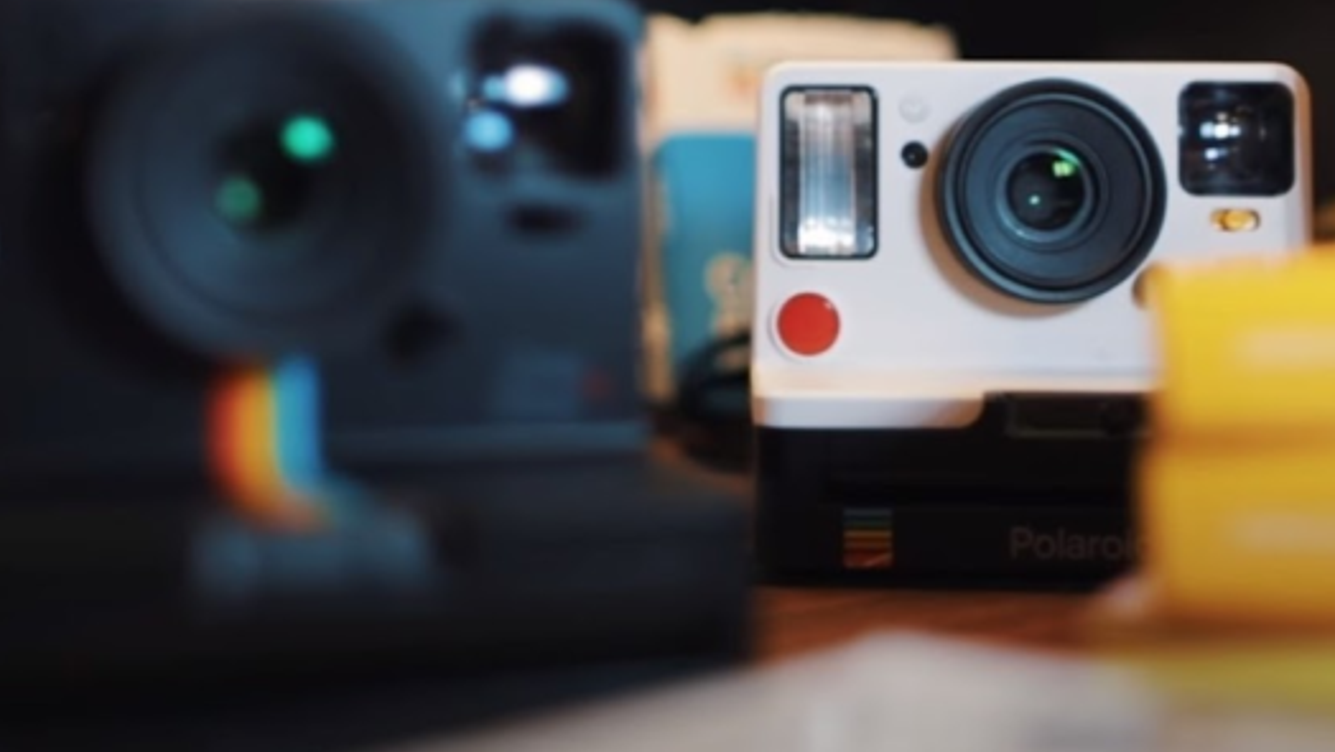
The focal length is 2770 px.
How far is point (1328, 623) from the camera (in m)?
0.349
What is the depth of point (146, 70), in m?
0.367
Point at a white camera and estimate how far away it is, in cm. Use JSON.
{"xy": [987, 296], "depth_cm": 50.0}
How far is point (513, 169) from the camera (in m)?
0.384
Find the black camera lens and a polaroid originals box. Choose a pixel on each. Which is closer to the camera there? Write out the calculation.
Black camera lens: at (266, 182), depth ≈ 37.7 cm
Polaroid originals box: at (724, 161), depth ≈ 66.0 cm
Comparison: 37.7 < 66.0
Answer: black camera lens
